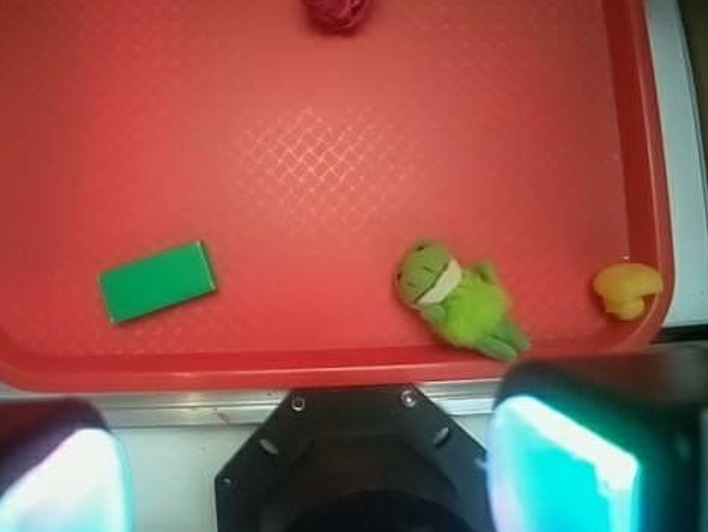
Q: Range to the green plush frog near (456, 298)?
A: 27.3cm
Q: How far into the scene is the spot at (661, 32), counting from the camera?
A: 32.2cm
Q: what is distance of the small yellow duck near (628, 289) to the camera
A: 28.9cm
Q: What is the distance between the camera and the green block near (158, 278)?
A: 26.9cm
Q: Give me the range from the camera to the spot at (122, 362).
A: 26.8cm
Q: Check whether the distance from the camera to the tray near (35, 67) is below 50cm. Reply YES or NO.
A: YES
Q: The spot at (164, 102) is how far from the camera?
A: 28.2cm
